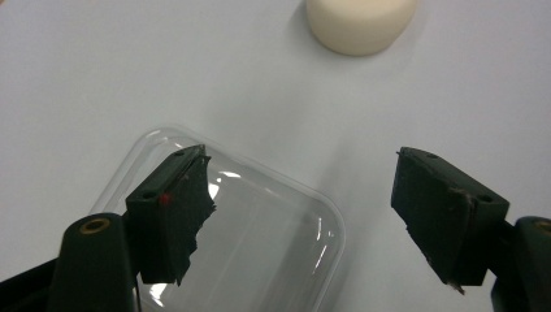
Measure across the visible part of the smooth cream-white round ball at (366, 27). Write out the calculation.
Actual span ≈ 5.6 cm
Endpoints: (311, 27), (404, 27)
Span in pixels = 404 − 311 = 93 px
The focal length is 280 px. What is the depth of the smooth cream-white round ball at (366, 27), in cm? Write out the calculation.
Depth = focal length × actual span / span in pixels = 280 × 5.6 / 93 = 16.9 cm
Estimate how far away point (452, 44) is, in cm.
18.3
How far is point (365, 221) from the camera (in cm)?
15.7
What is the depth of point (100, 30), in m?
0.224
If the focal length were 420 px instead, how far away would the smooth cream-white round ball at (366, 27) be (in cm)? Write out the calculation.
Depth = focal length × actual span / span in pixels = 420 × 5.6 / 93 = 25.3 cm
